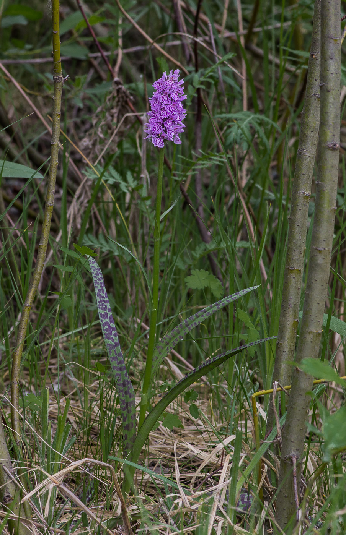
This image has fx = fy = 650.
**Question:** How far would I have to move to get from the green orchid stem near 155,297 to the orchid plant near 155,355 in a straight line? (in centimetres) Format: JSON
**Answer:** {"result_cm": 5.3}

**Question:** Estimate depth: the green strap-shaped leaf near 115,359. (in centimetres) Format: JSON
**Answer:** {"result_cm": 54.0}

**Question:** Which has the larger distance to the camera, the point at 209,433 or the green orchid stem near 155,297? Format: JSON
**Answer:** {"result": "point at 209,433"}

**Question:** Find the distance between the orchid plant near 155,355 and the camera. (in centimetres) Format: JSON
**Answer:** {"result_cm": 55.7}

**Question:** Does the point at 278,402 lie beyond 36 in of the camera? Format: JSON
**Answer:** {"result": false}

